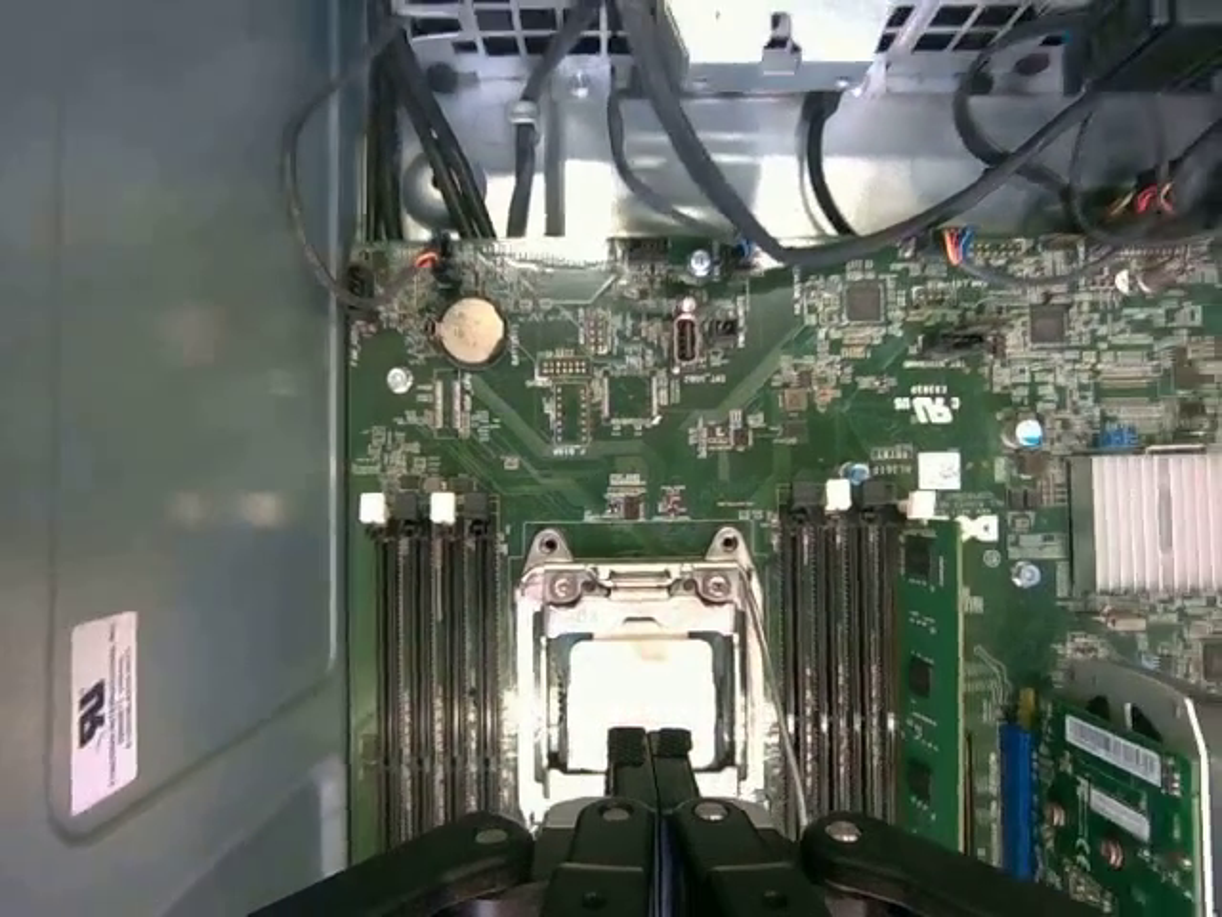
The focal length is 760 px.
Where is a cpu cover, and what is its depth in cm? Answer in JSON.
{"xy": [640, 591], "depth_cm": 22.9}
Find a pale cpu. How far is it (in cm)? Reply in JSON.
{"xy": [640, 694], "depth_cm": 22.5}
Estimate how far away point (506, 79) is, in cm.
25.6
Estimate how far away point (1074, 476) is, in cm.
23.2
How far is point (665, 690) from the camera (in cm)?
22.5
